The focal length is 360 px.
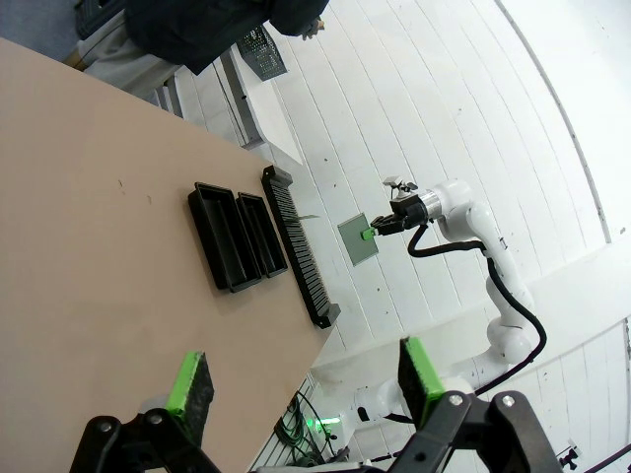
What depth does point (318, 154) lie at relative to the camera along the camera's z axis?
7.187ft

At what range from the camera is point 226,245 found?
0.632m

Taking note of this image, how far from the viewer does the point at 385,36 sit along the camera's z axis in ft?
6.793

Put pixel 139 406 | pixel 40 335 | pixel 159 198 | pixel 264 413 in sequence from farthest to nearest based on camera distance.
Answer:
pixel 264 413, pixel 159 198, pixel 139 406, pixel 40 335

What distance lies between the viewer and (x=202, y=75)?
8.186ft

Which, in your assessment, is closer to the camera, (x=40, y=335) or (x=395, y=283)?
(x=40, y=335)

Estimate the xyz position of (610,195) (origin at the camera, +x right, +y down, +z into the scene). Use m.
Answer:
(1.916, -0.293, 1.714)

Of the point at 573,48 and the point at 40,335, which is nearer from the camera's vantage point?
the point at 40,335

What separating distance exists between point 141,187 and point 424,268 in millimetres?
1839

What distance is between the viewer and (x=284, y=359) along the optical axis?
693 millimetres

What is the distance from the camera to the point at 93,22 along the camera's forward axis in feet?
5.012

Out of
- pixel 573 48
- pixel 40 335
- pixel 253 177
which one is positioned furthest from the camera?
pixel 573 48

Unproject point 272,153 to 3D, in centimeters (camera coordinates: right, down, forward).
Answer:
(-16.8, -35.6, 140.9)

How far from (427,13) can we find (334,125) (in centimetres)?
105.3

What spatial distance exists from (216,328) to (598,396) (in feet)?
8.516

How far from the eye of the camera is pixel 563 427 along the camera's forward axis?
1766 millimetres

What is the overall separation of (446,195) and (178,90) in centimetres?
244.8

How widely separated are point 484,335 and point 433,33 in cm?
195.9

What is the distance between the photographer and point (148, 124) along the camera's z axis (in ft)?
1.683

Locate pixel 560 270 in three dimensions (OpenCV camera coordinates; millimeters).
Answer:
(1495, 179, 1797)

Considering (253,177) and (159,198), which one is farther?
(253,177)

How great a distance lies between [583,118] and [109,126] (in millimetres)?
2517

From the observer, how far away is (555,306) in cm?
178.8
